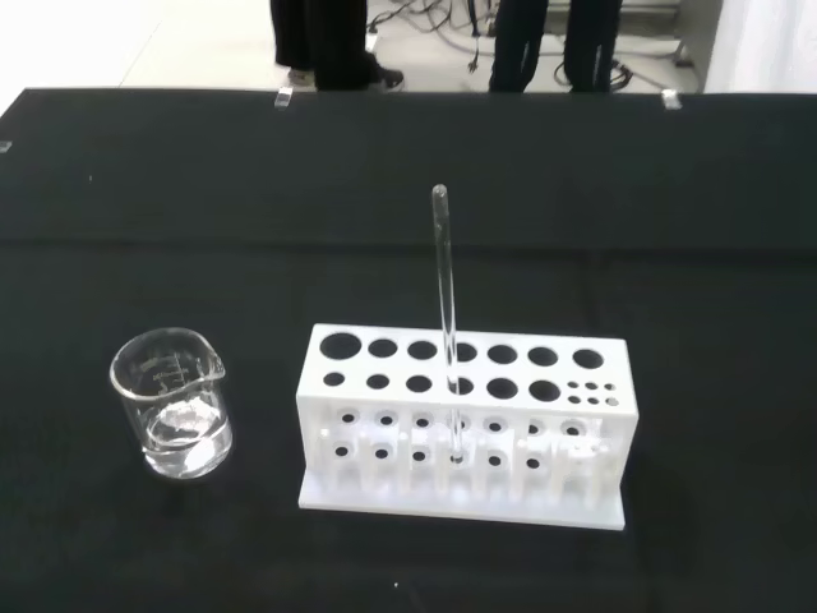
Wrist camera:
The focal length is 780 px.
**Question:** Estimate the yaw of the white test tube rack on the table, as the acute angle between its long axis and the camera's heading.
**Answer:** 84°

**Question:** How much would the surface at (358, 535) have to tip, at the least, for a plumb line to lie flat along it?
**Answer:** 90°

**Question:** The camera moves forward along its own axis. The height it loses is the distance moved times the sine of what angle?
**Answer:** 42°

